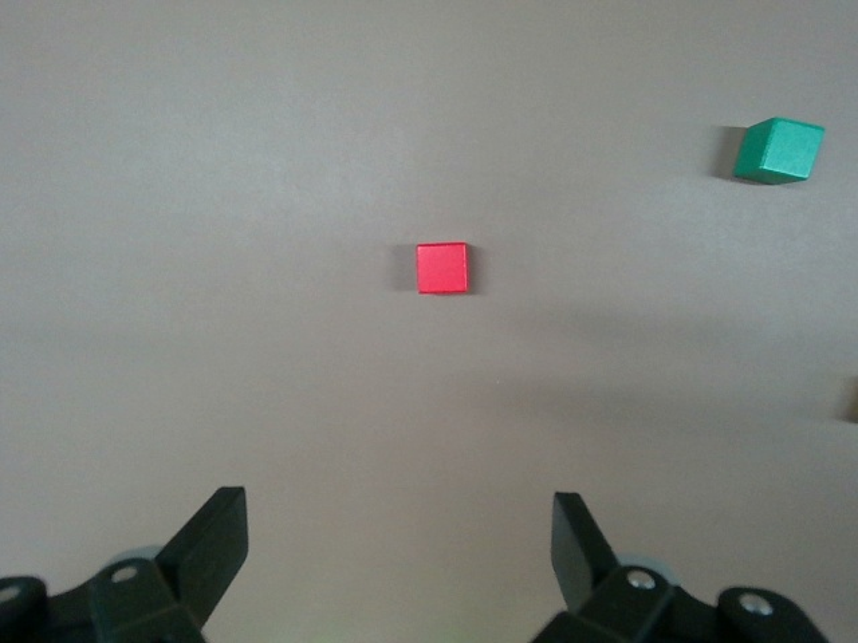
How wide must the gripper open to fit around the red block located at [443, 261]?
5.0cm

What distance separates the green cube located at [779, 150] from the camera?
48.9cm

